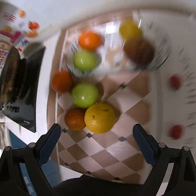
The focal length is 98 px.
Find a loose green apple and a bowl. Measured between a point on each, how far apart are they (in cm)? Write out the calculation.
Loose green apple: at (84, 95), depth ≈ 20.1 cm
Bowl: at (160, 60), depth ≈ 16.3 cm
Offset in the image plane ≈ 17.5 cm
Depth offset = 20.1 - 16.3 = 3.8 cm
Distance = √(offset in the image plane² + depth offset²) = √(17.5² + 3.8²) = 17.9 cm
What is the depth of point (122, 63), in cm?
21.2
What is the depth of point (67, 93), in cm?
27.8
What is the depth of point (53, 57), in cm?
33.5
